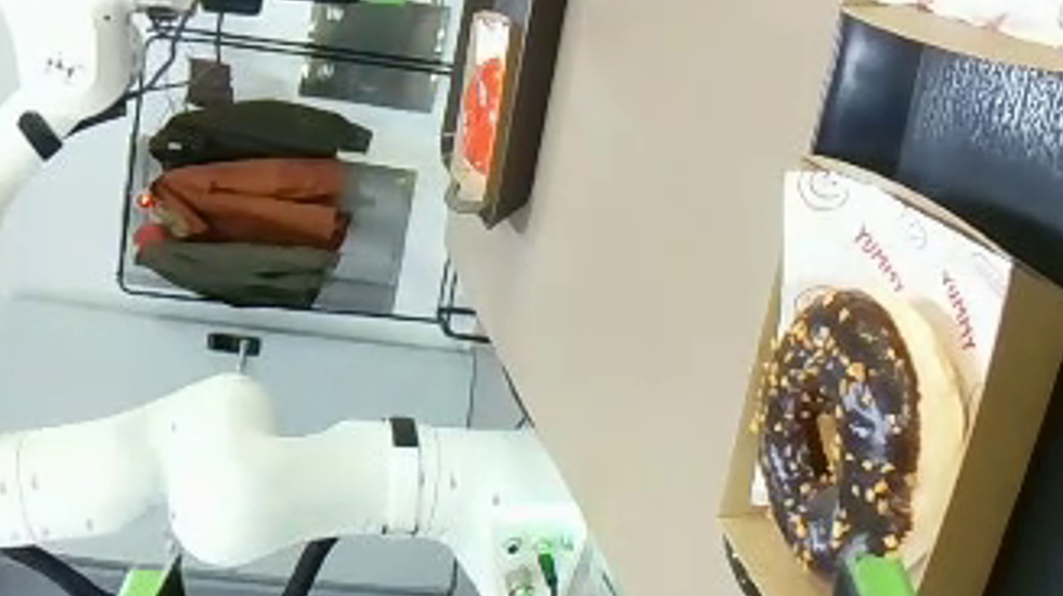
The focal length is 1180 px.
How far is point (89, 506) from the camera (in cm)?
98.6
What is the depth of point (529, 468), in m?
1.089
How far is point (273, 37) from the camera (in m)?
3.932
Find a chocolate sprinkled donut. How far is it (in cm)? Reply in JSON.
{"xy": [841, 412], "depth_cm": 34.6}
